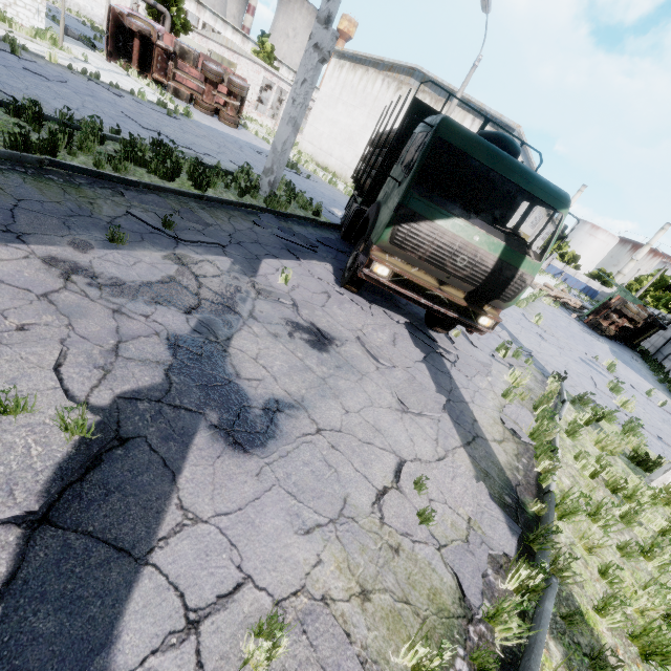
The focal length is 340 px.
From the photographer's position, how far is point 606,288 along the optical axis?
3083 inches

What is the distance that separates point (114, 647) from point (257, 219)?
8392 millimetres

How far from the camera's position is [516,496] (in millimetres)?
4430

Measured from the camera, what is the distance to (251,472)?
2947mm

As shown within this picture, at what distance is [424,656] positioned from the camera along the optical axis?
2.25 m

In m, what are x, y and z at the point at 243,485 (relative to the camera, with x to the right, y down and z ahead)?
(-0.77, 1.26, 2.81)

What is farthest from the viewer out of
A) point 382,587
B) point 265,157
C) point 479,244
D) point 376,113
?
point 376,113

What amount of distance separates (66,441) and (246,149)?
1951 cm

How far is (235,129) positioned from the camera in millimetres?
23328

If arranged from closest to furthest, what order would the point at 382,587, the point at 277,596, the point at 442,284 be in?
1. the point at 277,596
2. the point at 382,587
3. the point at 442,284

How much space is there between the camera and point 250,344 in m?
4.42

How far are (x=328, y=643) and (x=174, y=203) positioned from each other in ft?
25.2

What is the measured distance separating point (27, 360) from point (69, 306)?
93cm

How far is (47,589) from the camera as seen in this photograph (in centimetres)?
179

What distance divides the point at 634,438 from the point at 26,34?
89.0ft

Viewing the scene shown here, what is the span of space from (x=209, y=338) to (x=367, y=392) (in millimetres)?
2253

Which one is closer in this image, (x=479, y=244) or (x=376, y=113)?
(x=479, y=244)

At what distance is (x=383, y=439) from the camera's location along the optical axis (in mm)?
4113

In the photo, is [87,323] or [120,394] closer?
[120,394]

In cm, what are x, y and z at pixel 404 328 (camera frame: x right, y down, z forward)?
(151, -15, 737)

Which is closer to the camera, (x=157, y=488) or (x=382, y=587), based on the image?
(x=157, y=488)

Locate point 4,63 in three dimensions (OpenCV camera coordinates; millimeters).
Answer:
(-9690, -7970, 9828)

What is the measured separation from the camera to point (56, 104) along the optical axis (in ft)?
29.3
